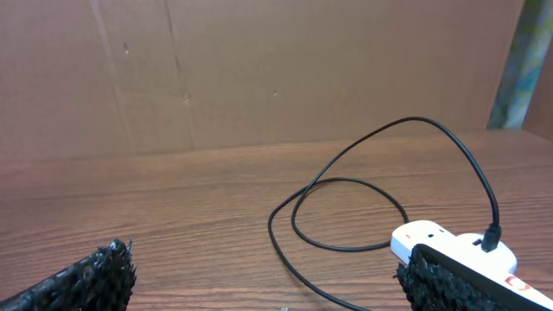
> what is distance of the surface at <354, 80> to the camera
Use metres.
0.602 m.
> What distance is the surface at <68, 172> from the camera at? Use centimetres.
59.3 cm.
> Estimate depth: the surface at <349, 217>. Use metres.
0.403 m.
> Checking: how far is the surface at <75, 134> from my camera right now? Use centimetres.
63.3 cm.
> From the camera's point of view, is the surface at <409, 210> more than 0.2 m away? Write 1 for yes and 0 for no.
1
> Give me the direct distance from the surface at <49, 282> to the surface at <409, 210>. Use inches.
16.8 in.
